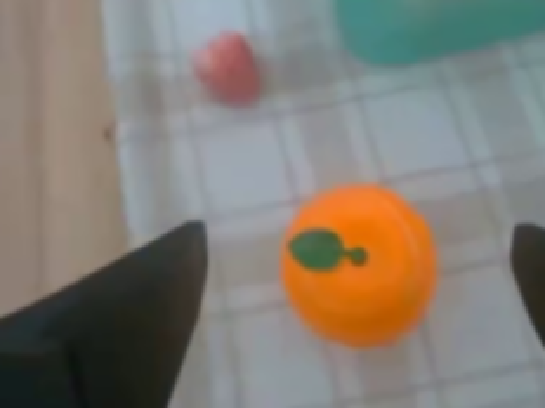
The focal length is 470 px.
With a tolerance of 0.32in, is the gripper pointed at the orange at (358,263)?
no

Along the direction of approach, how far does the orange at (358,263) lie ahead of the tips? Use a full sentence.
The along-axis distance from the fingertips to the orange at (358,263) works out to 1.0in.

